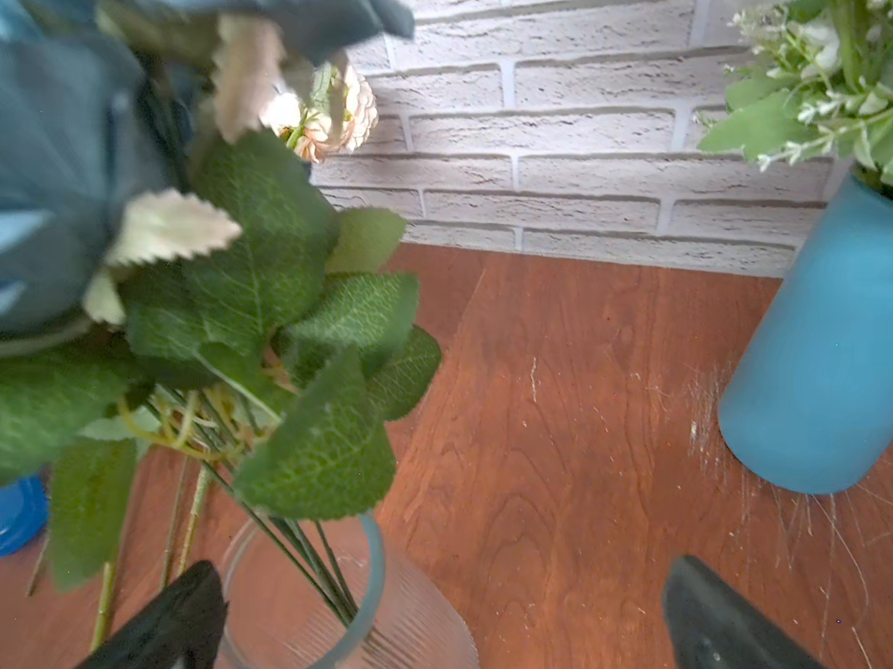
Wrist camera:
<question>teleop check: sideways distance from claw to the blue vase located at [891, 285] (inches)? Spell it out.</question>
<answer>right nine inches</answer>
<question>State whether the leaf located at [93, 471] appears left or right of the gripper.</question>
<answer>left</answer>
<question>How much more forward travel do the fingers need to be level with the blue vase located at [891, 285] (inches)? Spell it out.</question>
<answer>six inches</answer>
